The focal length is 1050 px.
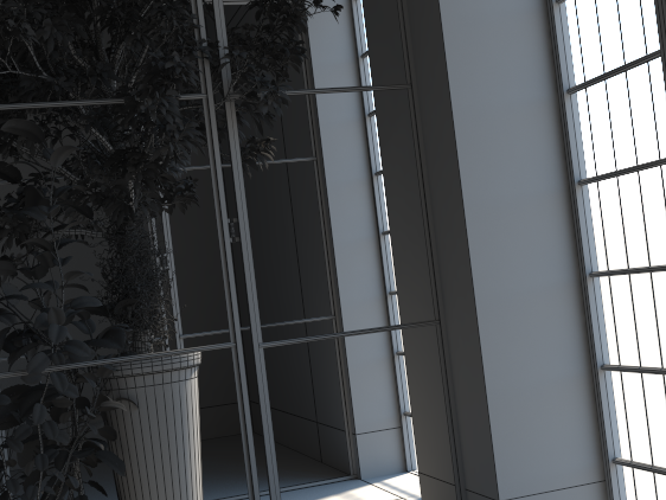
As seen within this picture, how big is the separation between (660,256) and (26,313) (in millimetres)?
7242

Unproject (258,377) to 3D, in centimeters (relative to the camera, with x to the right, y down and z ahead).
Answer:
(-33, 57, 470)

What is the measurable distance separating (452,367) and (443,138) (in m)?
1.08

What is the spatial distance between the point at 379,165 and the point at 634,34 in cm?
321

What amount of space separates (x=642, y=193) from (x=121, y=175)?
7.91ft

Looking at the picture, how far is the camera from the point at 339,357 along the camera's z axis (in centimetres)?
735

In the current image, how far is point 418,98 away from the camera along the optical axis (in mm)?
5006

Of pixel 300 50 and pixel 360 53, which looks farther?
pixel 360 53

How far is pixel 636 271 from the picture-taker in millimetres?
4360

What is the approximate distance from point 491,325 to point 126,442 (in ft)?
6.44

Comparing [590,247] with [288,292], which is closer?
[590,247]

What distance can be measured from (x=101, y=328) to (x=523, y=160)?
643 centimetres

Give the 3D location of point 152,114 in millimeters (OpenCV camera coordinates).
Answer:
(-773, -581, 4543)

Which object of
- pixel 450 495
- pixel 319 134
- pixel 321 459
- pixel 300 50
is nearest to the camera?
pixel 450 495

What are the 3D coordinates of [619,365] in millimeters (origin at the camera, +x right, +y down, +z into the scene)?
(1263, 510, 4587)

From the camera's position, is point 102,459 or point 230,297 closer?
point 230,297

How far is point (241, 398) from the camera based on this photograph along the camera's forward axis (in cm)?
469

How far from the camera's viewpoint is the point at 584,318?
477cm

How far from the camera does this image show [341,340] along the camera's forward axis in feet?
24.0

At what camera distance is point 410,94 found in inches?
198

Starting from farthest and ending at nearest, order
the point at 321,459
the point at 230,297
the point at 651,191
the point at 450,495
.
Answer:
1. the point at 321,459
2. the point at 450,495
3. the point at 230,297
4. the point at 651,191

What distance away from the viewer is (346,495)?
6.73 metres

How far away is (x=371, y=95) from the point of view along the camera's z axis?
7.32 meters
